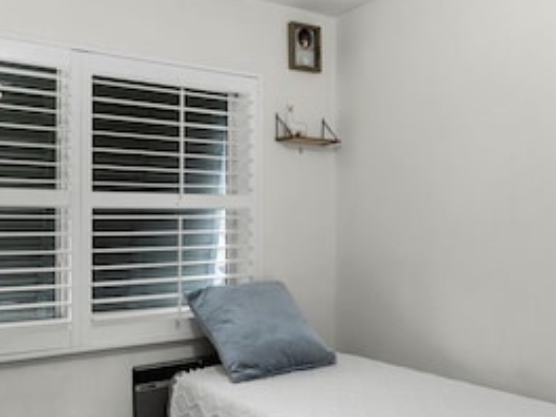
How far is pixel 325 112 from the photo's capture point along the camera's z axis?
12.0 feet

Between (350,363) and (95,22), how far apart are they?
197cm

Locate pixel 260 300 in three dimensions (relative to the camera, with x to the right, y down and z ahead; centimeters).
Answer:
(-9, 44, 301)

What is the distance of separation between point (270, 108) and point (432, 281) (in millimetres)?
1251

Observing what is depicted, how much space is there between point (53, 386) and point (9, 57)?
142 cm

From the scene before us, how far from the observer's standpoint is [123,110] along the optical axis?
2.98 metres

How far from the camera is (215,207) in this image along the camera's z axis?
325 cm

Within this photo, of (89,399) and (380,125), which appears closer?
(89,399)

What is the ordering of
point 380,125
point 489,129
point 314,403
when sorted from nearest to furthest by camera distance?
1. point 314,403
2. point 489,129
3. point 380,125

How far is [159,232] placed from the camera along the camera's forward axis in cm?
307

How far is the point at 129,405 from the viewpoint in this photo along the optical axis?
295 centimetres

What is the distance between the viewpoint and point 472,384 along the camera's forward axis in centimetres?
276

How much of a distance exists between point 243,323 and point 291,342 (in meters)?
0.24

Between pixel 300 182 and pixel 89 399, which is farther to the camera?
pixel 300 182

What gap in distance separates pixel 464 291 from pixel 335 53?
159 cm

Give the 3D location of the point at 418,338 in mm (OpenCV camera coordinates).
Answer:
(697, 652, 3139)

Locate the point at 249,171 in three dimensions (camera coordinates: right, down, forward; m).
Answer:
(-0.15, -0.19, 3.35)

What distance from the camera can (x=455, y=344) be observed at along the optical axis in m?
2.94

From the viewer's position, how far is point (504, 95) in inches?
109

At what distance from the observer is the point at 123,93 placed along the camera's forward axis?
9.81ft

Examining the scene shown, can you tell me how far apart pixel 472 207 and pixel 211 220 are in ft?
4.26

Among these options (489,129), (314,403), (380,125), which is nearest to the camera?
(314,403)

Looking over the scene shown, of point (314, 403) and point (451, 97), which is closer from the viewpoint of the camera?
point (314, 403)
